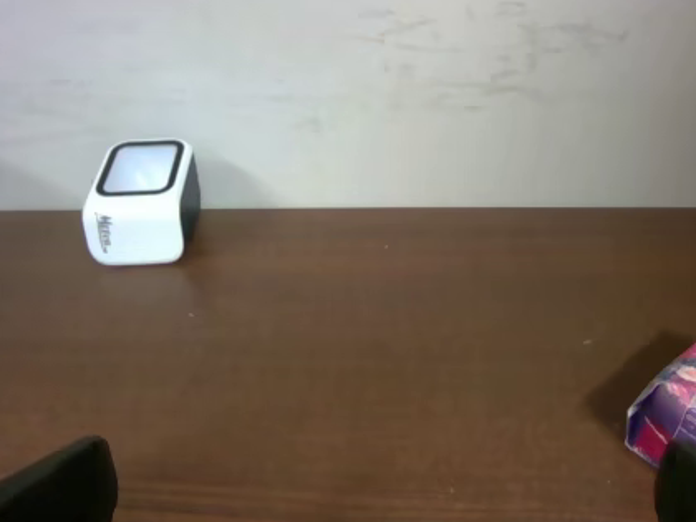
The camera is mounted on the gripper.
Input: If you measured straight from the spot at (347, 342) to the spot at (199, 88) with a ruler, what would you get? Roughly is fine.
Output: roughly 0.34 meters
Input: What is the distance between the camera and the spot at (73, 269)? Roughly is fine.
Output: roughly 0.53 meters
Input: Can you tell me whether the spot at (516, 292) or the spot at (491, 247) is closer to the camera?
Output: the spot at (516, 292)
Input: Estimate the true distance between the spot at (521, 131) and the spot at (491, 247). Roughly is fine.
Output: roughly 0.14 meters
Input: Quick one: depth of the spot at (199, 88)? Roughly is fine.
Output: roughly 0.58 meters
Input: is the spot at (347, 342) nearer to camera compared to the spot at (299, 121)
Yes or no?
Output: yes
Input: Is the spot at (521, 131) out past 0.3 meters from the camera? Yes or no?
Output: yes
